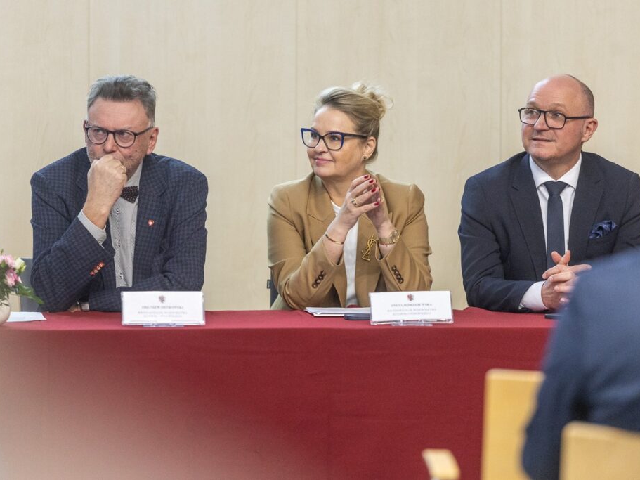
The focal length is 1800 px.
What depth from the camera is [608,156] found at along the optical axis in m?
9.39

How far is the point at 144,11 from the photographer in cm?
904

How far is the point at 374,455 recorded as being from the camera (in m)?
4.68

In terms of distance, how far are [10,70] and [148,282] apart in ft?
11.0

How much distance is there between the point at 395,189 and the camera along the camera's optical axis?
6.75 meters

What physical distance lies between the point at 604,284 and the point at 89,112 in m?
4.35

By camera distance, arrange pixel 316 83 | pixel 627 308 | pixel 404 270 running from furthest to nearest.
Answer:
pixel 316 83
pixel 404 270
pixel 627 308

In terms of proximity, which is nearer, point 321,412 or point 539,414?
point 539,414

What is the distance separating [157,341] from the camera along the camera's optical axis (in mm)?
4619

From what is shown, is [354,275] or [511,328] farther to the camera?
[354,275]

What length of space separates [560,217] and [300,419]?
2.25m

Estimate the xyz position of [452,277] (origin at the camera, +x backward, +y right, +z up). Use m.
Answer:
(-9.50, 0.70, -0.20)

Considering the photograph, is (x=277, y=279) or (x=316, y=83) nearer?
(x=277, y=279)

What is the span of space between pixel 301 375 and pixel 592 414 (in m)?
2.53

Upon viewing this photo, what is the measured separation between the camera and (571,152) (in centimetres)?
679

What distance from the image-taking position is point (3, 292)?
15.5ft

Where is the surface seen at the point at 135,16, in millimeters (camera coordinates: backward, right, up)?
(-9035, -926, 1124)

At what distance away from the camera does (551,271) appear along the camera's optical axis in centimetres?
573

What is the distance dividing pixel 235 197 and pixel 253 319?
13.6 ft

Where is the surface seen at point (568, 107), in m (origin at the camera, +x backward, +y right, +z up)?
(-6.82, 0.94, 0.50)

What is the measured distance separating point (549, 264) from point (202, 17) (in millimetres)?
3158

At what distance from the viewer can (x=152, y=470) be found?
14.9 feet

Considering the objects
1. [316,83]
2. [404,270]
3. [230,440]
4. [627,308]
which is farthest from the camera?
[316,83]
